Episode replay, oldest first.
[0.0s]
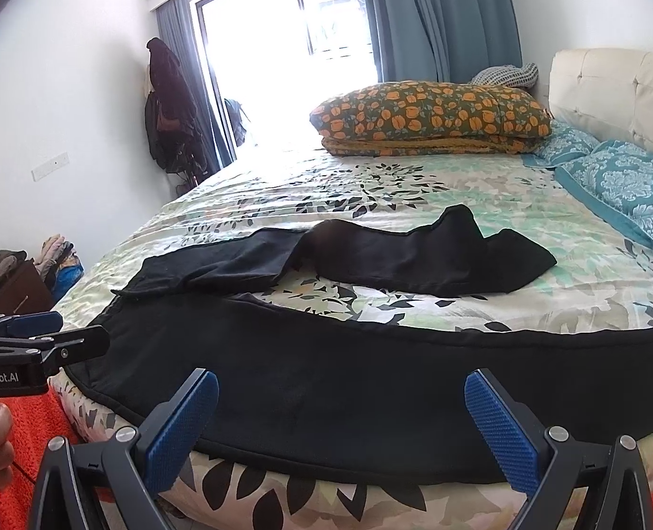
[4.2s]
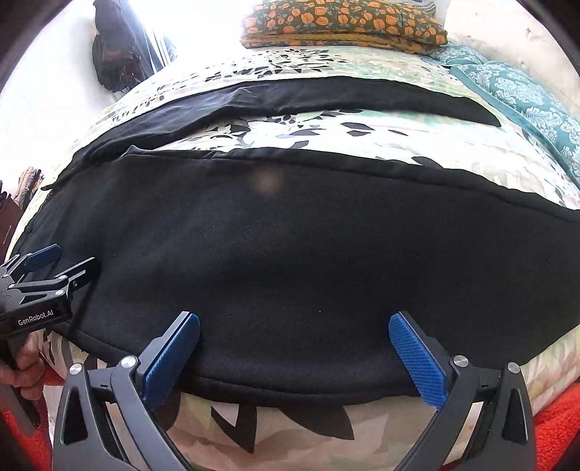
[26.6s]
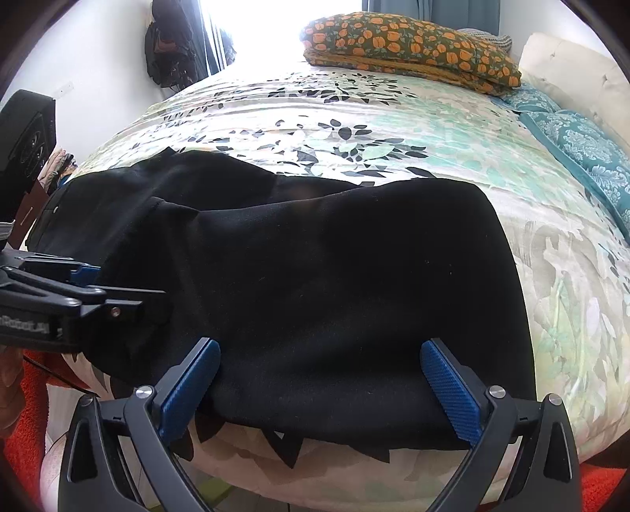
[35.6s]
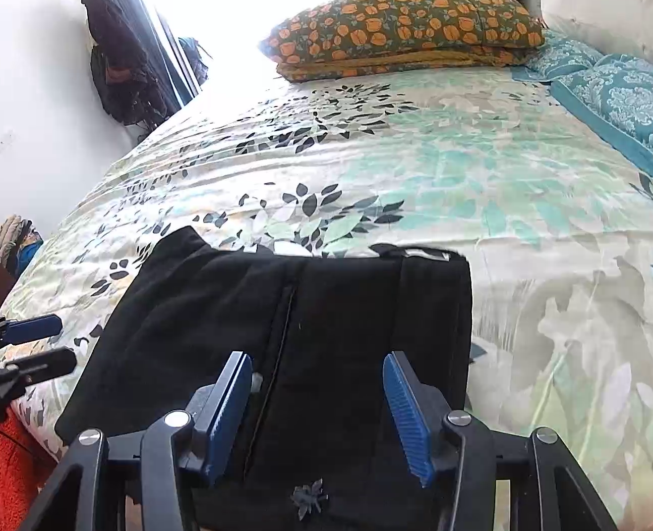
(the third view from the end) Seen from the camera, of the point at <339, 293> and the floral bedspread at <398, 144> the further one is the floral bedspread at <398, 144>.
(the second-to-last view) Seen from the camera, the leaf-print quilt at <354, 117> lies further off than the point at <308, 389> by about 252 mm.
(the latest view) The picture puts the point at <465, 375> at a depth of 147 mm.
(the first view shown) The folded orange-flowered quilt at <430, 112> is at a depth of 924 mm.
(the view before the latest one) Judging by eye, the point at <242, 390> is 106 mm from the camera.
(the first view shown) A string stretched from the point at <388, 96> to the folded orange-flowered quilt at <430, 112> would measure 170 mm.
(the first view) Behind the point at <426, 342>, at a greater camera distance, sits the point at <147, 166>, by 1924 mm.
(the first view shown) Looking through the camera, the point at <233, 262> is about 473 mm away.
